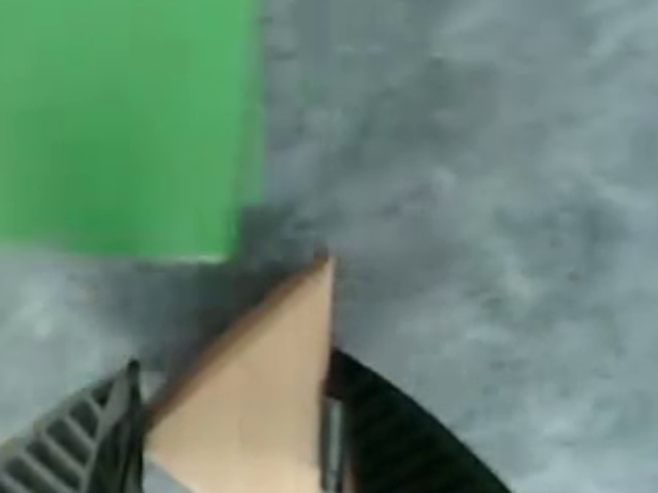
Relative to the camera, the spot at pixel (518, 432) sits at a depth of 14.9 centimetres.
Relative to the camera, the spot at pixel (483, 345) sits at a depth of 14.1 centimetres.
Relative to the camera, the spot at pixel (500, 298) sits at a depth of 13.7 centimetres.
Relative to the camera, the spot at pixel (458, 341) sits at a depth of 14.0 centimetres.
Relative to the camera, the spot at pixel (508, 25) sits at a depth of 12.1 centimetres.
